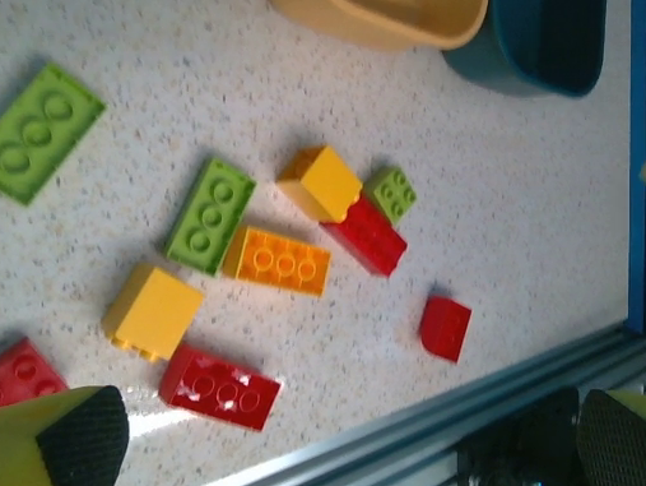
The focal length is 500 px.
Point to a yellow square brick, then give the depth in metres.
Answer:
(321,177), 0.308 metres

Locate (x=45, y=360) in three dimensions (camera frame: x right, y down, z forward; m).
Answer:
(-0.132, 0.056, 0.241)

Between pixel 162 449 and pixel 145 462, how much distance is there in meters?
0.011

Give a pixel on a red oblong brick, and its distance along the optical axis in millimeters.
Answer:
[367, 240], 345 millimeters

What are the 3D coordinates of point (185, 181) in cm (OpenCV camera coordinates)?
(-8.0, -3.6, 29.1)

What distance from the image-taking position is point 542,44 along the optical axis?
0.466 m

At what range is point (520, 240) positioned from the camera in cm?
48.6

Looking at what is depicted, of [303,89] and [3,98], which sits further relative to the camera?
[303,89]

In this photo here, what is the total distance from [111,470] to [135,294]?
171mm

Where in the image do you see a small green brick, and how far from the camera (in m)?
(390, 191), 0.355 m

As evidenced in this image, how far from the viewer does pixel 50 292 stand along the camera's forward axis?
0.837 feet

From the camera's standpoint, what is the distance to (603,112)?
56.9 centimetres

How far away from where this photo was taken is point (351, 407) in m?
0.372

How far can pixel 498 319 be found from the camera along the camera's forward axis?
0.472 metres

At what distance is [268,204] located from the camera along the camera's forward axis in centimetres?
32.2

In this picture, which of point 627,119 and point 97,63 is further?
point 627,119

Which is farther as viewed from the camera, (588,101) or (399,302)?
(588,101)

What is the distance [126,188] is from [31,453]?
22.1 cm

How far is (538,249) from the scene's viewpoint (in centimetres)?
50.5

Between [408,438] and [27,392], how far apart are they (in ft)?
0.965
